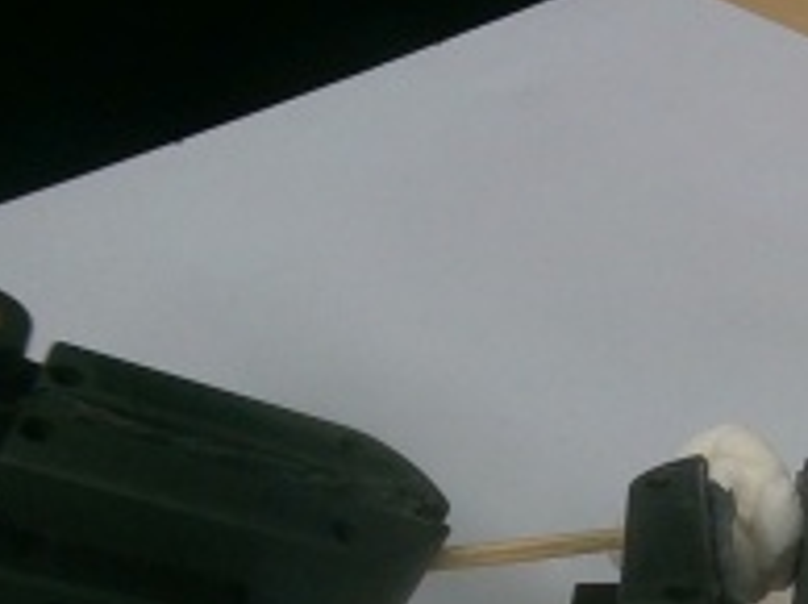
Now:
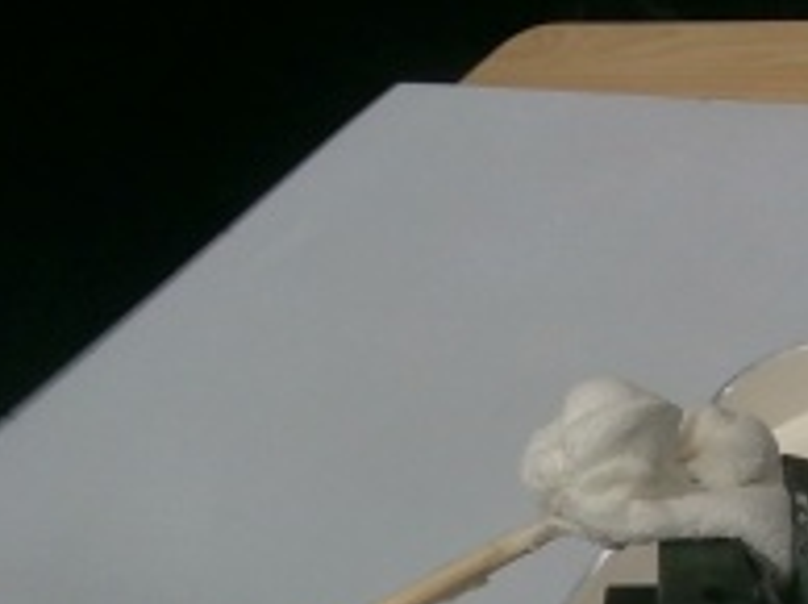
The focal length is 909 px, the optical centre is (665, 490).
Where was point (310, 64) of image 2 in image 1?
out of view
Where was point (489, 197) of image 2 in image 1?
[730, 114]
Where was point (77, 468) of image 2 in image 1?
[250, 220]
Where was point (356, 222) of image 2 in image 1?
[584, 86]
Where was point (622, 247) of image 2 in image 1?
out of view
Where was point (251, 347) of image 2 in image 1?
[459, 168]
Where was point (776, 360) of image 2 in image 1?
out of view
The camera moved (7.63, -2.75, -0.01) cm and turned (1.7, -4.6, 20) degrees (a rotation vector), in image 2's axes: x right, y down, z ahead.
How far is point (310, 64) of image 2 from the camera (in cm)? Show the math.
In image 1: out of view, so can't triangulate
Depth by eye ≈ 57.3 cm
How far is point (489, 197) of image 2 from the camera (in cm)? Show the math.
In image 1: (730, 114)
Lens distortion: small
Corrected for the turn = (730, 114) rotated by (-1.7, 4.6, -20) degrees = (674, 132)
Parallax in x = 674 - 489 = 185 px
Pixels from centre = 674 - 665 = 9 px
Depth = (focal length * move right - pixels from centre * move ahead) / parallax = (909 * 7.63 - 9 * (-0.01)) / 185 = (6935.67 - (-0.09)) / 185 = 6935.76 / 185 = 37.5 cm
